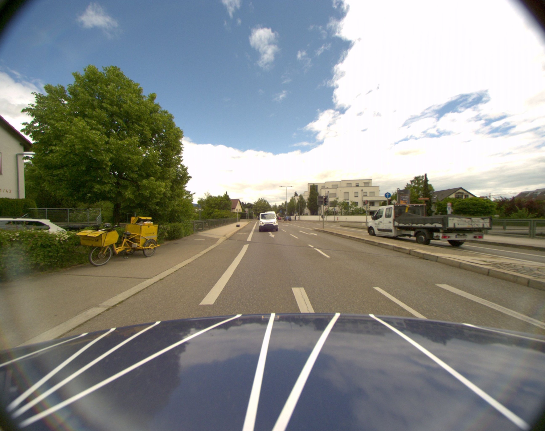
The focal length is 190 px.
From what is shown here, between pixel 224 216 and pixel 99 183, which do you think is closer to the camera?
pixel 99 183

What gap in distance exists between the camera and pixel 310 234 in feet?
56.7

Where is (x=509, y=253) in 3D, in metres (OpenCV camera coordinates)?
(10.60, 1.61, 8.61)

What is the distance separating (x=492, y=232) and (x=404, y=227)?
354 centimetres

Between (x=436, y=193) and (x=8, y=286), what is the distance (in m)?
88.0

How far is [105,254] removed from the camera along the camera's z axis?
224 inches

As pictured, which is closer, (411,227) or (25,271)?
(25,271)

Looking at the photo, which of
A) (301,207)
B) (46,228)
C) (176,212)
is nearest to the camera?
(46,228)

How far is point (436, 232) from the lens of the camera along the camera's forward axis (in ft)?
28.4

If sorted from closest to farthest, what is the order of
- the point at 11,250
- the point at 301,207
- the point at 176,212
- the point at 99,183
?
the point at 11,250
the point at 99,183
the point at 176,212
the point at 301,207

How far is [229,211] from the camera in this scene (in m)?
58.5

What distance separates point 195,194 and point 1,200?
12.0 meters

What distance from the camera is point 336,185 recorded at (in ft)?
198

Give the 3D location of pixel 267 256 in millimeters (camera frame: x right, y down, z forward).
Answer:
(-249, 1636, 8051)

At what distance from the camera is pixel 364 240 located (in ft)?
35.3

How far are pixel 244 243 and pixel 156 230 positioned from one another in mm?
5561

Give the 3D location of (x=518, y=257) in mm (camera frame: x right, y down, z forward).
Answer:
(10029, 1605, 7830)

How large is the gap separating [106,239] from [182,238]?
7.22 meters

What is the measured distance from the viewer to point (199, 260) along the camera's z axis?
25.3 feet

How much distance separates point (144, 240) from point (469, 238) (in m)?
12.7

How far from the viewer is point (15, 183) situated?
12982 millimetres

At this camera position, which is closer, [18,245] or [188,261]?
[18,245]

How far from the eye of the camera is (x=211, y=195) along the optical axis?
213 ft
